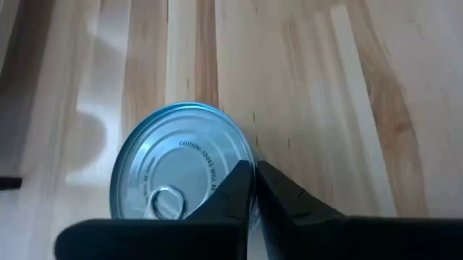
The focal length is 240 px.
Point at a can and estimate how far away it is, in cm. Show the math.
Location: (185, 146)
Edges: (111, 209), (230, 118)
Span in the image = sqrt((230 - 111)^2 + (209 - 118)^2) = 150 px
True span ≈ 7.5 cm
Distance = focal length * true span / span in the image = 240 * 7.5 / 150 = 12.0 cm
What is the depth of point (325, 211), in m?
0.062
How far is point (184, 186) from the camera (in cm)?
10.8
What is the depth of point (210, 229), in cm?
3.5
